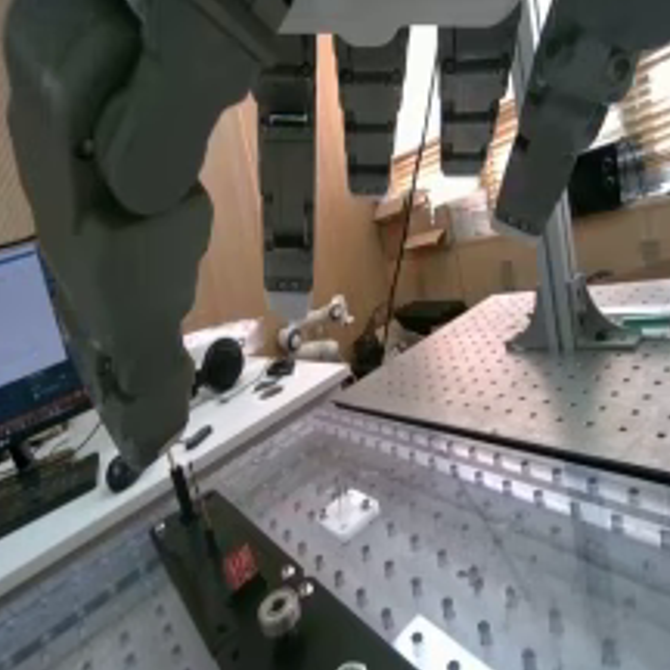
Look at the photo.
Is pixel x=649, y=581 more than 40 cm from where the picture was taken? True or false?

False.

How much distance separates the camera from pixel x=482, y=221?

114.3 in.

